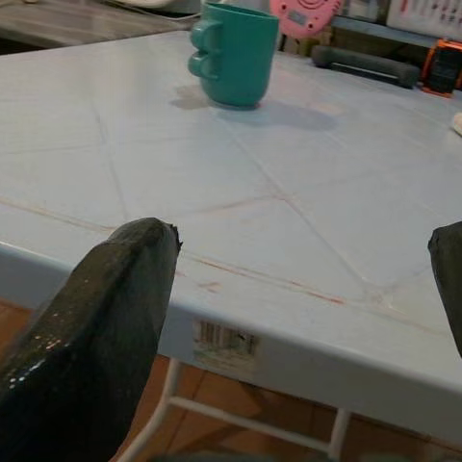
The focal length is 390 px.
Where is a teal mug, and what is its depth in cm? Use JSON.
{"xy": [237, 53], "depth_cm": 39.1}
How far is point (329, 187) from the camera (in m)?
0.312
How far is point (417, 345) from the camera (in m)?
0.187
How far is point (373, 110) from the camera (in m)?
0.548
